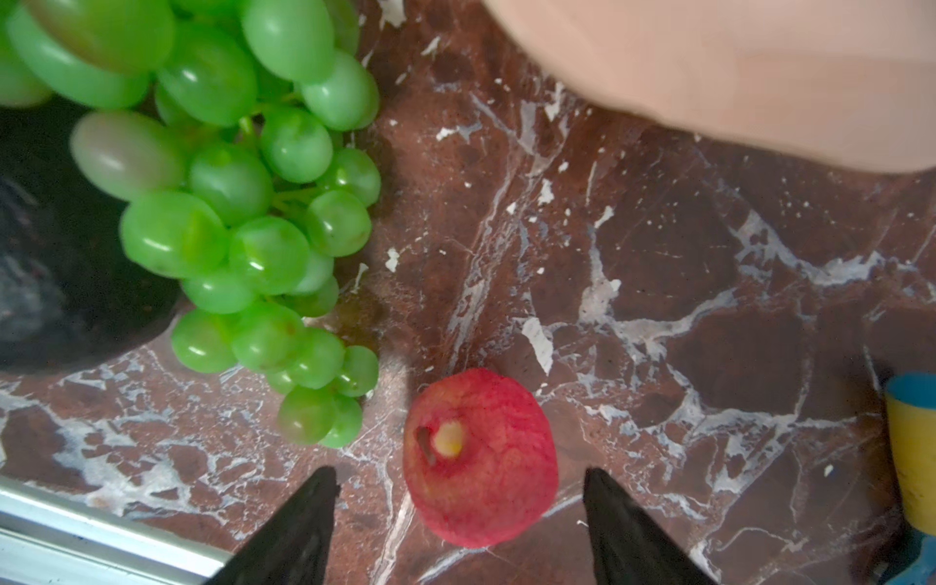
Question: In the camera image, the dark blackish-green avocado at (83, 305) is absent from which side of the small round red apple at (479, 447): right or left?
a. left
b. right
Answer: b. right

Question: Which edge of the image, right or left, should be trimmed inward to remove the small round red apple at (479, 447) while keeping the dark blackish-green avocado at (83, 305)?
a. left
b. right
Answer: b. right

